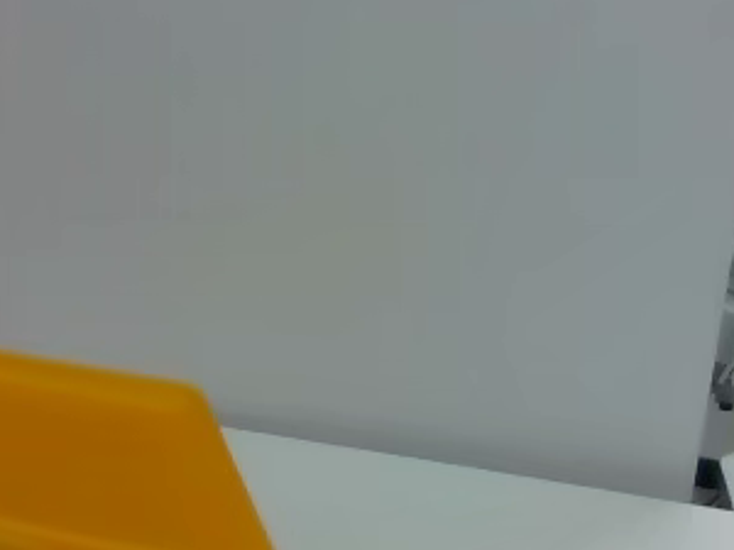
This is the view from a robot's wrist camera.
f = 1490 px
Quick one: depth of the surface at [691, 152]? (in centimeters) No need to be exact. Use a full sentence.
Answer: The camera is separated from the surface at [691, 152] by 77 centimeters.
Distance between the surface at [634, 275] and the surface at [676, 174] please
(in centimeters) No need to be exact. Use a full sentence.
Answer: The straight-line distance between the surface at [634, 275] and the surface at [676, 174] is 6 centimeters.
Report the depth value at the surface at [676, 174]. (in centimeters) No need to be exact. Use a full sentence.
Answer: From the viewpoint of this photo, the surface at [676, 174] is 77 centimeters away.
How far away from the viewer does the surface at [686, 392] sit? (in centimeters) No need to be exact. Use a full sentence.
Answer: The surface at [686, 392] appears at a camera distance of 80 centimeters.
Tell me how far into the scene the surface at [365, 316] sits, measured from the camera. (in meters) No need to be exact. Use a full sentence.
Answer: The camera sees the surface at [365, 316] at a depth of 0.81 meters.
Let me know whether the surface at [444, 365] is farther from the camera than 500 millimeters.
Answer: Yes
